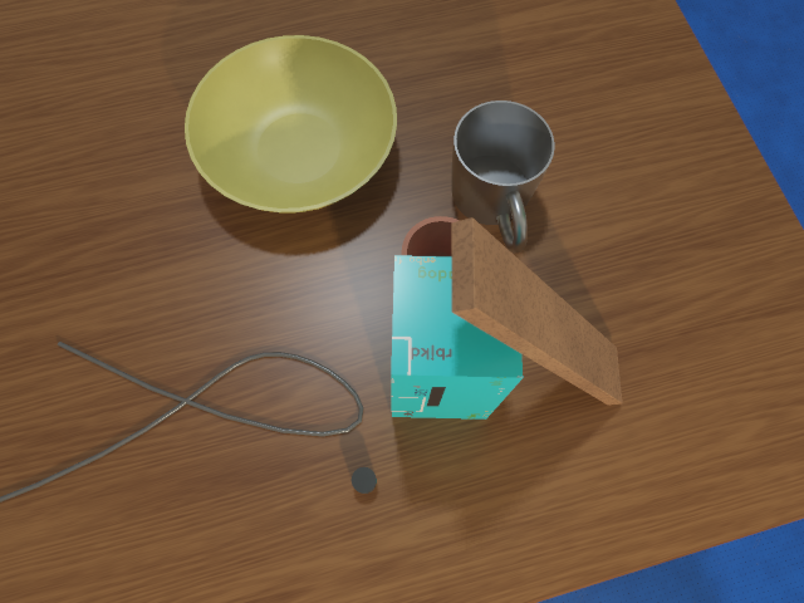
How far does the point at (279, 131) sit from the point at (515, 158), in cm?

20.0

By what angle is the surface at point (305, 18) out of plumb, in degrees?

90

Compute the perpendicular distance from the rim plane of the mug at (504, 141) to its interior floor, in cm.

6.3

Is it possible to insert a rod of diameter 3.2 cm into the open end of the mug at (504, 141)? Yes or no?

yes

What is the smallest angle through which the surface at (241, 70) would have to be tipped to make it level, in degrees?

57

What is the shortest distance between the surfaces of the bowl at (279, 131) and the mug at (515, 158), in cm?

4.6

